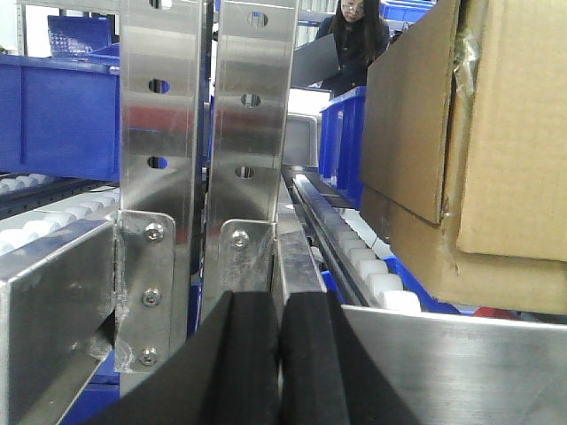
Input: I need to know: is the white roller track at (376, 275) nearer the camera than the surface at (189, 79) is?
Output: No
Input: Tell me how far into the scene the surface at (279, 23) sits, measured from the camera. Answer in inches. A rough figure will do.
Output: 11 inches, roughly.
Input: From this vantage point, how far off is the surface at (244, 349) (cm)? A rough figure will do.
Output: 9 centimetres, roughly.
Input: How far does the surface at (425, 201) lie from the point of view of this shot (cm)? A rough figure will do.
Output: About 32 centimetres.
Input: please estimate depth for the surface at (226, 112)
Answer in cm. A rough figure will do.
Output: 29 centimetres.
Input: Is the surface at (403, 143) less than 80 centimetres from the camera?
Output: Yes
